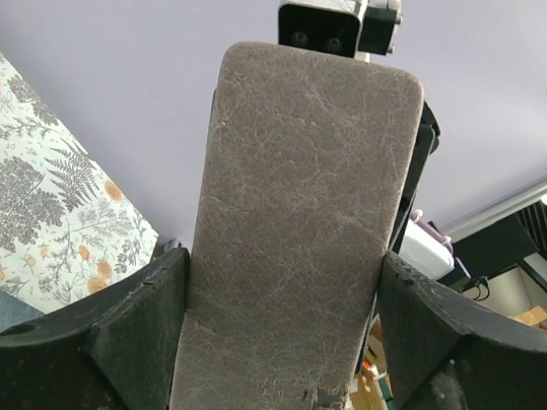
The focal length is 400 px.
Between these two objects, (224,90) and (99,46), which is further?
(99,46)

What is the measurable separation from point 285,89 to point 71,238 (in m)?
0.52

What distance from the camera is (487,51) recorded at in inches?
27.36

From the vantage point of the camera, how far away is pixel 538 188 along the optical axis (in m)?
0.83

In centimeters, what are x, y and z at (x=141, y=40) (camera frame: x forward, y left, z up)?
(65.2, 21.6, 27.0)

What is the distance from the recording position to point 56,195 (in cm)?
56.4

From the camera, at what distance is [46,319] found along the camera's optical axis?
0.272 ft

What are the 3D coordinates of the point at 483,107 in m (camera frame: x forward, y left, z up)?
(0.747, -0.405, 0.189)

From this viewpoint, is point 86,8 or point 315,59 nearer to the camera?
point 315,59

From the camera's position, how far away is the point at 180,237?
83.2cm

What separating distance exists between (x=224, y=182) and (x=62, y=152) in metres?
0.59

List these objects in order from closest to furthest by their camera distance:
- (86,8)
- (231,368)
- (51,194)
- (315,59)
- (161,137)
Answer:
(315,59) → (231,368) → (51,194) → (86,8) → (161,137)

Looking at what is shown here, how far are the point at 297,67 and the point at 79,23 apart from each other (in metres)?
0.65

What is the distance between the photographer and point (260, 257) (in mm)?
133

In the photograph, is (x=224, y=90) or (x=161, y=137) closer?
(x=224, y=90)

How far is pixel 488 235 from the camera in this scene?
1.42m

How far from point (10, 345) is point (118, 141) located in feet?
2.37

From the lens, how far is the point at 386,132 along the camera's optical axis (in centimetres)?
12.2

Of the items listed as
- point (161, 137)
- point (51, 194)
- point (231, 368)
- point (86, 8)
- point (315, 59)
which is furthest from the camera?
point (161, 137)

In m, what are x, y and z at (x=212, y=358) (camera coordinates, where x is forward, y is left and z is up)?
(0.141, 0.022, -0.055)

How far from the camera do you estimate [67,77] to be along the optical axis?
66.5 cm

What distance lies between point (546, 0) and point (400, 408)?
31.83 inches

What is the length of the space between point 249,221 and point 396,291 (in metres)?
0.05
